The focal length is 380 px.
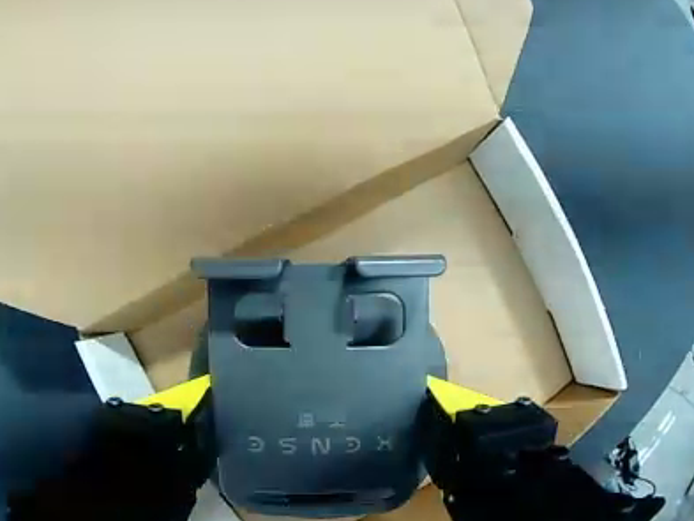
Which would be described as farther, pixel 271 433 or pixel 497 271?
pixel 497 271

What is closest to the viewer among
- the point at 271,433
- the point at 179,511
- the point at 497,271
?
the point at 179,511

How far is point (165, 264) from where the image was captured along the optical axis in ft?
0.378

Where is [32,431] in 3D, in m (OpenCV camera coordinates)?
(-0.172, 0.100, 0.136)

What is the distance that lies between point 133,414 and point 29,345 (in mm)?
141

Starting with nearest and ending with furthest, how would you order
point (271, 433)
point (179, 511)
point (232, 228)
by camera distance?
point (179, 511) → point (271, 433) → point (232, 228)

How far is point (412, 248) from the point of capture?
0.549 ft

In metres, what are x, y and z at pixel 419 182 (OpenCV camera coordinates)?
(0.034, -0.035, 0.167)

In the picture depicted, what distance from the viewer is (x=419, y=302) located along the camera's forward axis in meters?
0.090

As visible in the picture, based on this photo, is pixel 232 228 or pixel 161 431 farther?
pixel 232 228

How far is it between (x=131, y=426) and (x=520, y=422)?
0.265ft

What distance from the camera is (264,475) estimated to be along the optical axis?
0.089 m

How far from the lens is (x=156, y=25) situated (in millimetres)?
87

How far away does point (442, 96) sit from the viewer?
126mm

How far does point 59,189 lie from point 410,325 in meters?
0.114

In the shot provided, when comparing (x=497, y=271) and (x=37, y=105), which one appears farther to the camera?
(x=497, y=271)

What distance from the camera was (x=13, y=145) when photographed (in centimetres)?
8.1

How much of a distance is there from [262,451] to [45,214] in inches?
3.99

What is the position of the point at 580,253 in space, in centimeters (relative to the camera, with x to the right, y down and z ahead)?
(10.0, -0.2, 13.7)

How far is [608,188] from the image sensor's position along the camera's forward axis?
0.625 ft

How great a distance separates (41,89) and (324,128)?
0.319ft

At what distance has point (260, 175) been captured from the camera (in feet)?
0.380
